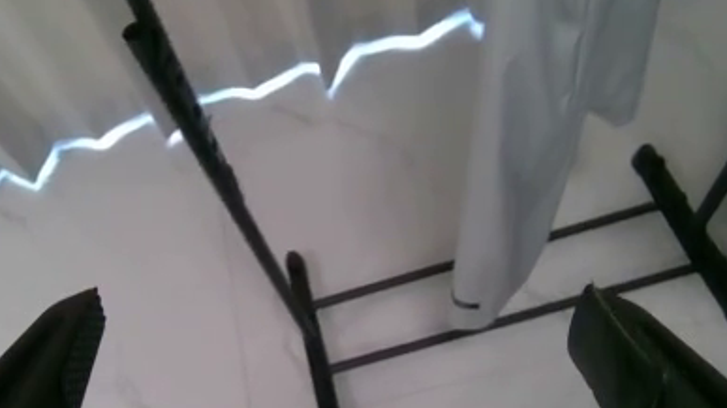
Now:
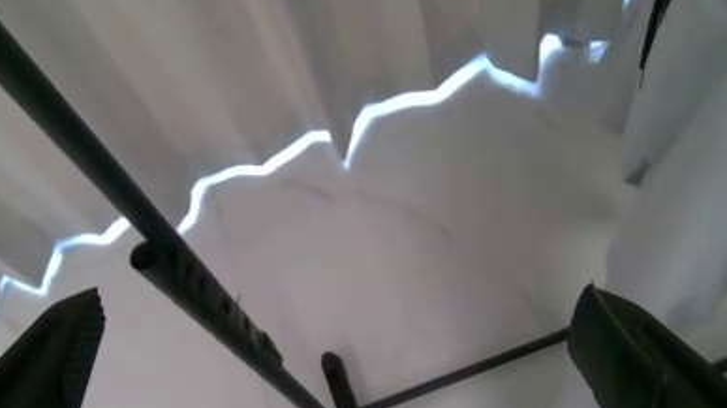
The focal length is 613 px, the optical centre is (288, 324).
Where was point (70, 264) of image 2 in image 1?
[66, 166]
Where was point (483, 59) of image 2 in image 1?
[466, 12]
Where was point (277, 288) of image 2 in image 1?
[254, 197]
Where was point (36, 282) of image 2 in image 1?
[32, 178]
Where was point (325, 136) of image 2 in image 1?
[315, 68]
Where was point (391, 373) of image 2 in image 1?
[346, 273]
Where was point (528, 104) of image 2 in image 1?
hidden
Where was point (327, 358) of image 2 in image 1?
[291, 256]
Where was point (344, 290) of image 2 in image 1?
[315, 202]
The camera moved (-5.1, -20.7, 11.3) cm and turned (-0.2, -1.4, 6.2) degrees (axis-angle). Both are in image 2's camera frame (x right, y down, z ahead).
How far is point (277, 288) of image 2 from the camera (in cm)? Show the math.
Same point in image 1: (254, 197)
Lens distortion: small
Without the rotation = (254, 197) rotated by (0.2, 1.4, -6.2) degrees = (255, 199)
Shift in y = 199 - 288 = -89 px
Pixels from centre = 199 - 324 = -125 px
Depth = (focal length · move down - pixels from centre · move ahead) / shift = (613 · (-20.7) - (-125) · 11.3) / (-89) = (-12689.1 - (-1412.5)) / (-89) = -11276.6 / (-89) = 126.7 cm
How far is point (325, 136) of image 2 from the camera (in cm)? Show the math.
Same point in image 1: (315, 68)
Lens distortion: small
Without the rotation = (315, 68) rotated by (0.2, 1.4, -6.2) degrees = (302, 63)
Shift in y = 63 - 136 = -73 px
Pixels from centre = 63 - 324 = -261 px
Depth = (focal length · move down - pixels from centre · move ahead) / shift = (613 · (-20.7) - (-261) · 11.3) / (-73) = (-12689.1 - (-2949.3)) / (-73) = -9739.8 / (-73) = 133.4 cm
